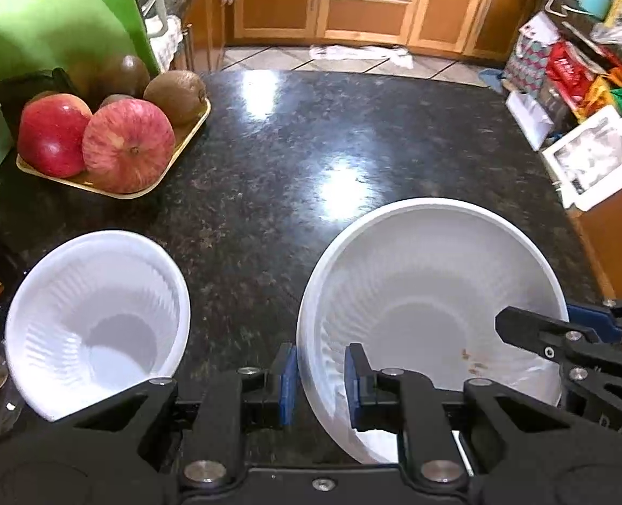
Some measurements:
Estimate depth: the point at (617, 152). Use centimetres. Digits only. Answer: 114.8
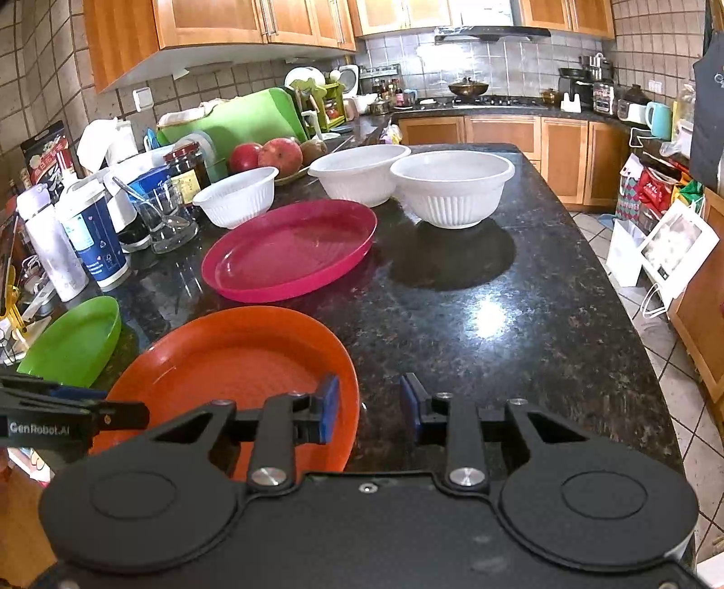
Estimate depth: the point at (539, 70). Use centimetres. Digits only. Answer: 227.9
